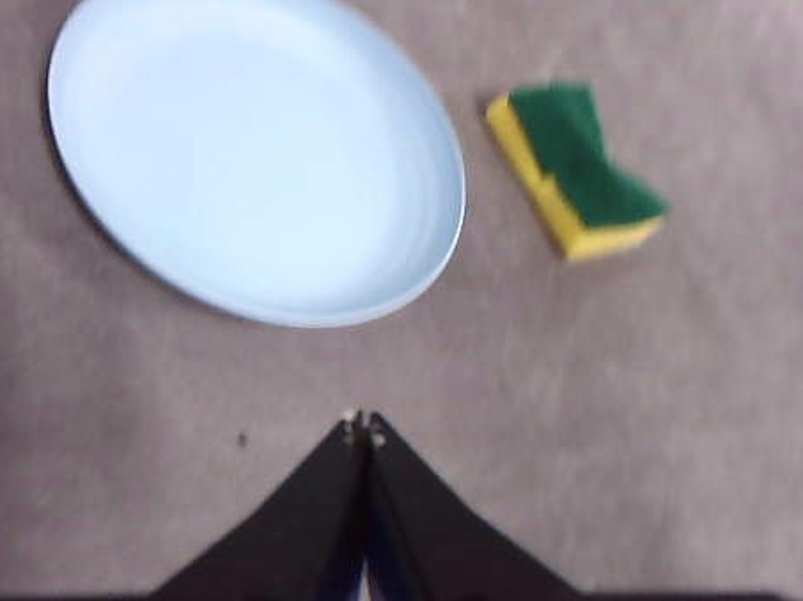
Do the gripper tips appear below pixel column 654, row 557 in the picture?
no
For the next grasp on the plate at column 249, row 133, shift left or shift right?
left
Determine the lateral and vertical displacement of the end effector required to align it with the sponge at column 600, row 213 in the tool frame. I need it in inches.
right: 5.0 inches, down: 1.9 inches
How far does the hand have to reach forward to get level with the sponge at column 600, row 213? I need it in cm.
30.3 centimeters
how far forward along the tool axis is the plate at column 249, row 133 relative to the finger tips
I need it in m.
0.275 meters
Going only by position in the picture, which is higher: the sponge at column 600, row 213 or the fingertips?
the sponge at column 600, row 213
